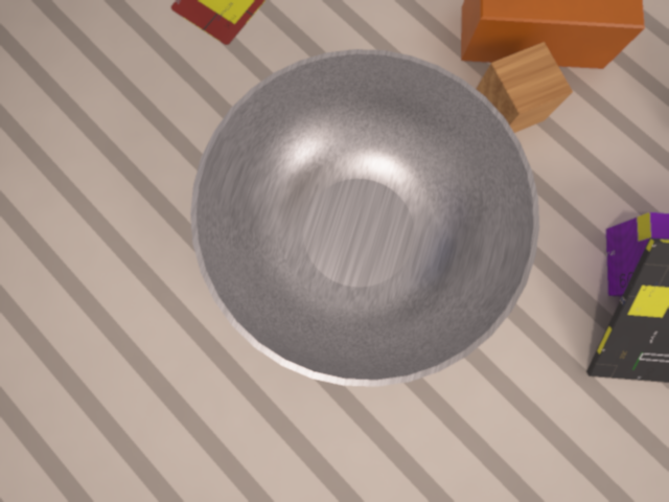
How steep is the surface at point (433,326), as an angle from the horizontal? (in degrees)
55

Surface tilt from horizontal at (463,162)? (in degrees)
55

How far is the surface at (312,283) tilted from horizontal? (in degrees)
12

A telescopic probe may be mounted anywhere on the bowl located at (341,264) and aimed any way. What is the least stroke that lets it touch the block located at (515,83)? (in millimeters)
31

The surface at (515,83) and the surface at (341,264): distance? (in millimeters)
156

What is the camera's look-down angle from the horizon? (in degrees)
79

